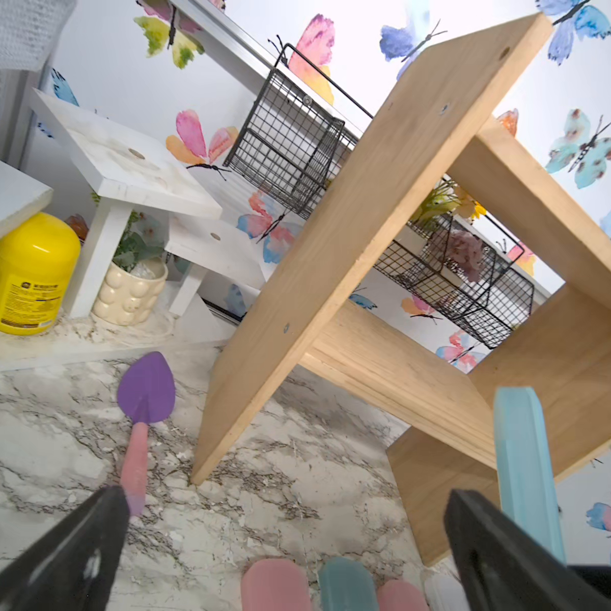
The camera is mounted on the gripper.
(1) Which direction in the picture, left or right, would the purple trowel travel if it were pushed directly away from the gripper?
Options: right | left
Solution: left
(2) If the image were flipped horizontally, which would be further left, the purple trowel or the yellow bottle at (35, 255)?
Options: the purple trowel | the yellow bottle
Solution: the purple trowel
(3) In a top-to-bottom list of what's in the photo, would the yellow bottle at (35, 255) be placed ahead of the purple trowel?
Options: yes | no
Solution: yes
